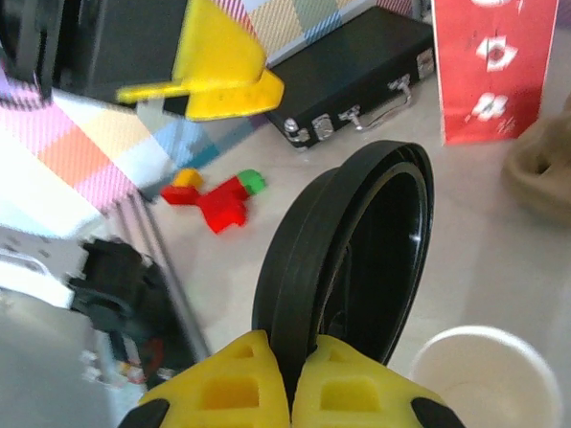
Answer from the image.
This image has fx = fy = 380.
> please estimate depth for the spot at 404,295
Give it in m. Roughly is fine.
Looks like 0.17 m.
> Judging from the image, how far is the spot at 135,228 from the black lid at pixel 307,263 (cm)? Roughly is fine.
That's roughly 64 cm.
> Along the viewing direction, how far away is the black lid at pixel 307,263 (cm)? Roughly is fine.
Around 8 cm.
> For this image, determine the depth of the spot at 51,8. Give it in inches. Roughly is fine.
6 in, roughly.
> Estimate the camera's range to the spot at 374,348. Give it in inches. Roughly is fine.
7 in or so.
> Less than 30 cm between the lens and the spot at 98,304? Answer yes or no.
No
